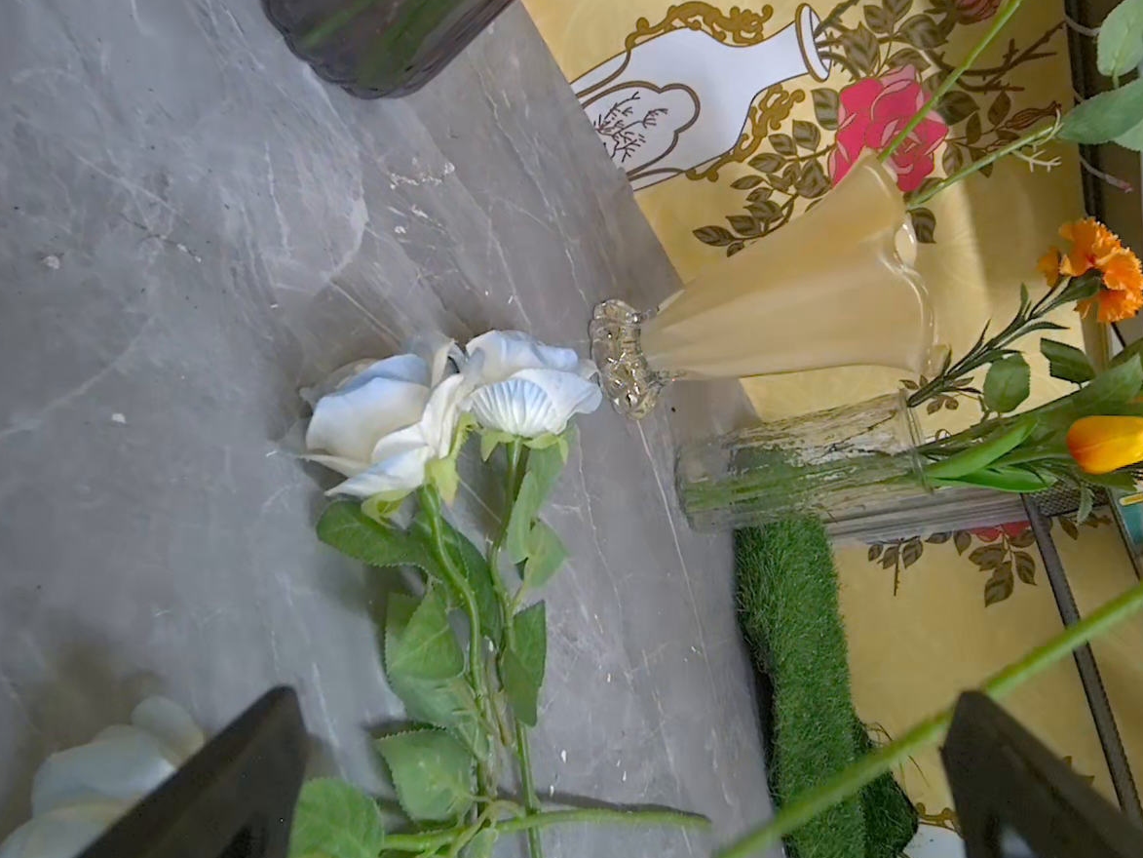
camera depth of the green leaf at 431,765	0.262 metres.
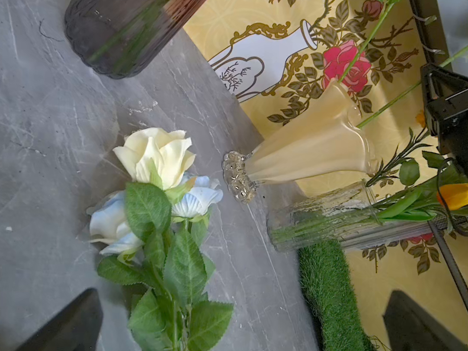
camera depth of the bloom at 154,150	0.276 metres.
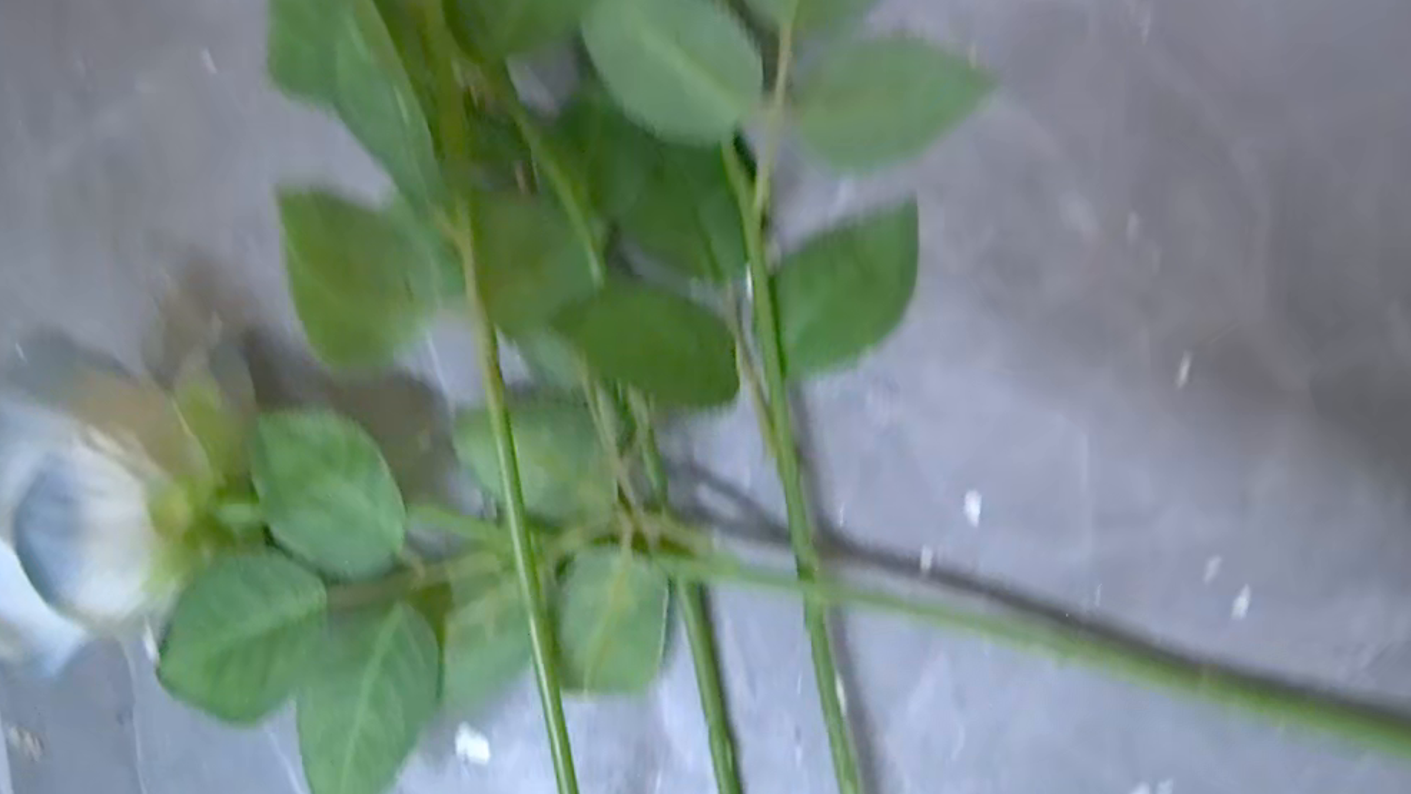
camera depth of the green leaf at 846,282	0.254 metres.
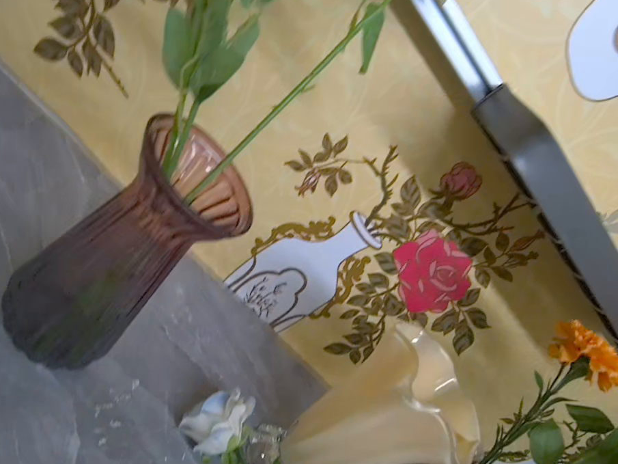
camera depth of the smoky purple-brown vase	0.353 metres.
